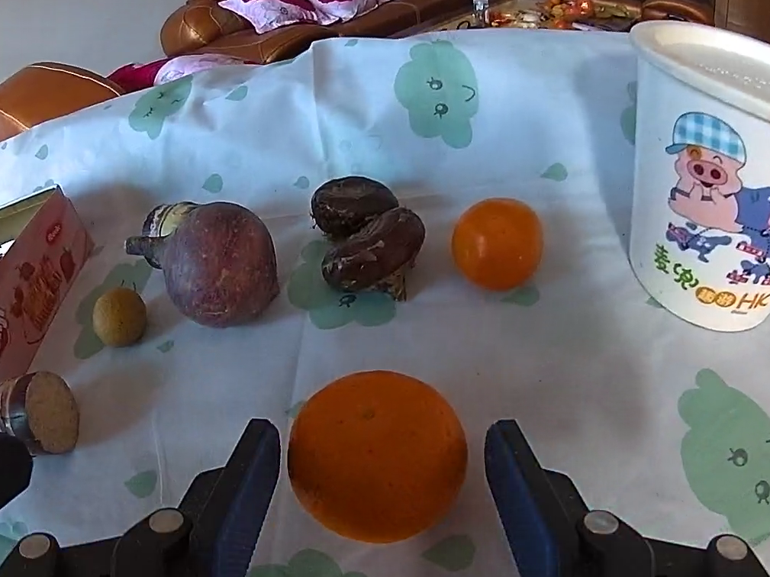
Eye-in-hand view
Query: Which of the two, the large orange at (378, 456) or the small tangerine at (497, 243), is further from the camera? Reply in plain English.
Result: Comparing the large orange at (378, 456) with the small tangerine at (497, 243), the object at greater depth is the small tangerine.
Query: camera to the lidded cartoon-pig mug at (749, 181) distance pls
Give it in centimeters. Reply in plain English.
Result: Seen from the camera, the lidded cartoon-pig mug at (749, 181) lies at a depth of 10.1 centimeters.
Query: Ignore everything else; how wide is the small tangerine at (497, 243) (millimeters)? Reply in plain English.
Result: Measured across, the small tangerine at (497, 243) comes to 36 millimeters.
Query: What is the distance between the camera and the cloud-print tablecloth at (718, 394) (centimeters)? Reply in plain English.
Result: Along the camera's viewing axis, the cloud-print tablecloth at (718, 394) is 13.1 centimeters out.
